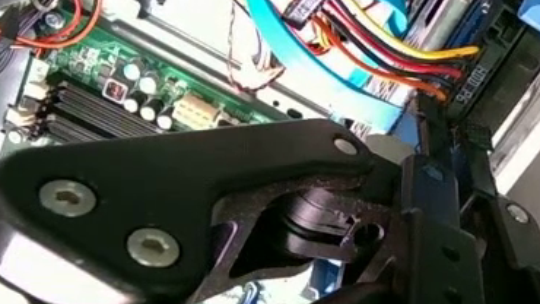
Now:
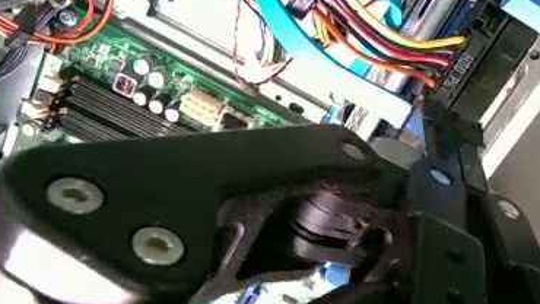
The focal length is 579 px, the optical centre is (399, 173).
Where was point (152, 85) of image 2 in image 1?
[144, 91]
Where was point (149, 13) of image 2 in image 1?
[140, 16]
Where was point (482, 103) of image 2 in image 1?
[496, 117]
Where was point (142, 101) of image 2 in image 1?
[133, 108]
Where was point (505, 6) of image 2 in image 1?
[523, 15]
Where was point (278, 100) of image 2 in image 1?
[275, 105]
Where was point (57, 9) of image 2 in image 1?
[42, 11]
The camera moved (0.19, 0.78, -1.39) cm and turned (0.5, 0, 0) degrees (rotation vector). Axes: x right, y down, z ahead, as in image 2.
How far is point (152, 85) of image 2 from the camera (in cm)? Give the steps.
In image 1: (144, 91)
Lens distortion: small
Corrected for the turn = (144, 91) rotated by (-0.5, 0, 0) degrees = (144, 96)
Shift in y = 96 - 85 = 11 px
Pixels from centre = 96 - 173 = -77 px
Depth = (focal length × move down - pixels from centre × move ahead) / shift = (579 × 0.78 - (-77) × (-1.39)) / 11 = (451.62 - 107.03) / 11 = 344.59 / 11 = 31.3 cm
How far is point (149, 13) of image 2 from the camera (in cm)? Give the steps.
In image 1: (140, 16)
Lens distortion: small
Corrected for the turn = (140, 16) rotated by (-0.5, 0, 0) degrees = (141, 21)
Shift in x = 141 - 149 = -8 px, too small to triangulate
Estimated depth ≈ 30.9 cm
